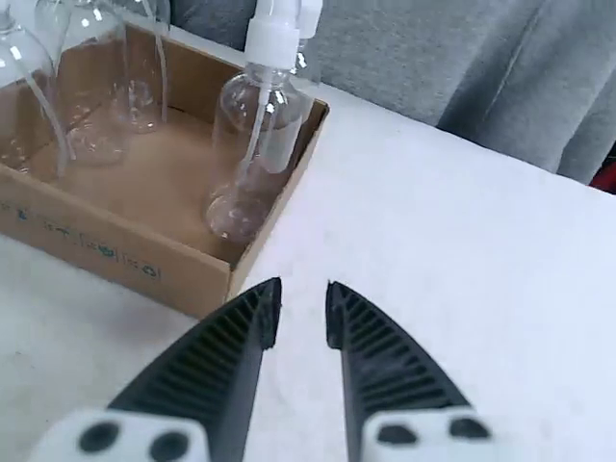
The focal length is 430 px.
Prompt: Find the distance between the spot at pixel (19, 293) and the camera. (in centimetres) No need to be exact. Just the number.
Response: 22

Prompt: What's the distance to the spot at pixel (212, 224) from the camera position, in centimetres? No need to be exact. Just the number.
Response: 27

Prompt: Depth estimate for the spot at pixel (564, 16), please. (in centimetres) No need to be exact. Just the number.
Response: 34

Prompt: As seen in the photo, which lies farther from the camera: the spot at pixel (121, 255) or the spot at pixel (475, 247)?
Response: spot at pixel (475, 247)

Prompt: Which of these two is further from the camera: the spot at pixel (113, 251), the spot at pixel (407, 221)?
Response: spot at pixel (407, 221)

